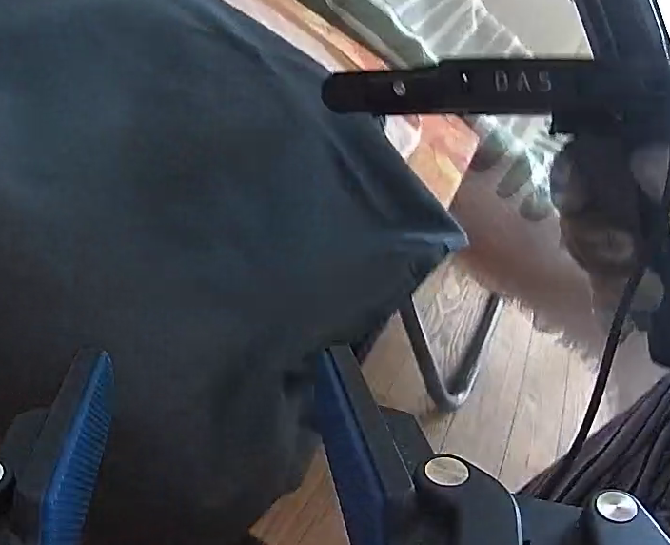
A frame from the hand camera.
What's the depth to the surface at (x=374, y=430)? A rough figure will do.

4 inches

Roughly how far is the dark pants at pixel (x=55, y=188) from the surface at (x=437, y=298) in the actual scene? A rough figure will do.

36 inches

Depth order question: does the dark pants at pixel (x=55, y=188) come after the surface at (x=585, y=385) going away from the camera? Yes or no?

no

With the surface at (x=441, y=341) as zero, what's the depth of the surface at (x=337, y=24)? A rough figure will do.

-14 inches

